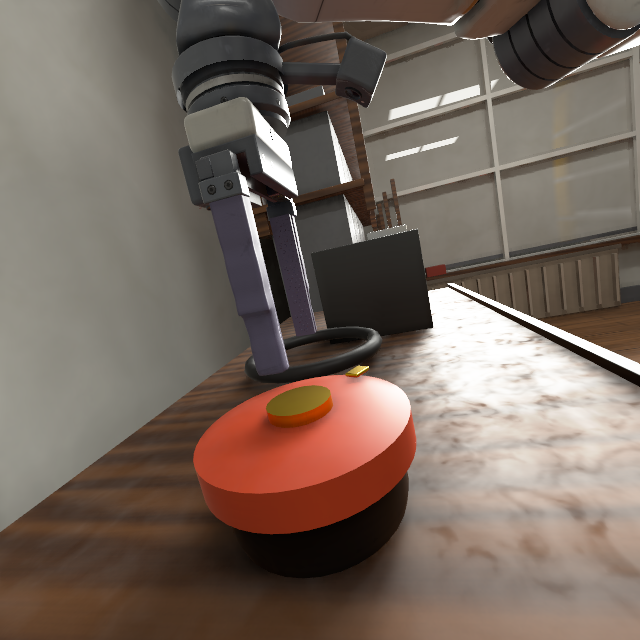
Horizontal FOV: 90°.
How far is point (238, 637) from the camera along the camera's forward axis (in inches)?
7.37

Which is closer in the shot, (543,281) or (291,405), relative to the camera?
(291,405)

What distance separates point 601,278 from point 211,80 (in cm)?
420.8

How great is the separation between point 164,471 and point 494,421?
382 mm

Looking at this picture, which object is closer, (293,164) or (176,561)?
(176,561)

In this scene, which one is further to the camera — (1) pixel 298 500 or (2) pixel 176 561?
(2) pixel 176 561

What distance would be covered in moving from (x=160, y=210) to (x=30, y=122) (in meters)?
0.456

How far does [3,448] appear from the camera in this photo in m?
0.637

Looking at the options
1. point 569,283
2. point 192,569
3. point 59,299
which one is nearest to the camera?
point 192,569

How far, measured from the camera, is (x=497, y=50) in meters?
0.289

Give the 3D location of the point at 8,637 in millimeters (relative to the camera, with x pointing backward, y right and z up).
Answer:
(-219, -213, -217)

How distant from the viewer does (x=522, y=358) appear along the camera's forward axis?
47.8 centimetres

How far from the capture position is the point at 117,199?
104.1 cm

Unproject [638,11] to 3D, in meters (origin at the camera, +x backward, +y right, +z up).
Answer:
(-0.235, 0.234, 0.227)

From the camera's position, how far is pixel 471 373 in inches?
18.34

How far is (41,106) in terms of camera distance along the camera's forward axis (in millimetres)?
843

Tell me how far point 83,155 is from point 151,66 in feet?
2.355

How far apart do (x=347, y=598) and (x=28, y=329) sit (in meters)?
0.865

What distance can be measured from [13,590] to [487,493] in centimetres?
38.6

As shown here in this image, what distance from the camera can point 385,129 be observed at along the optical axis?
3.351 m

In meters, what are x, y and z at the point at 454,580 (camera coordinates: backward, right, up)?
(-0.192, 0.081, -0.157)

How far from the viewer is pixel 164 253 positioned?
1.221 m

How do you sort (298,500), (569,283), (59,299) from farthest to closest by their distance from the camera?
1. (569,283)
2. (59,299)
3. (298,500)
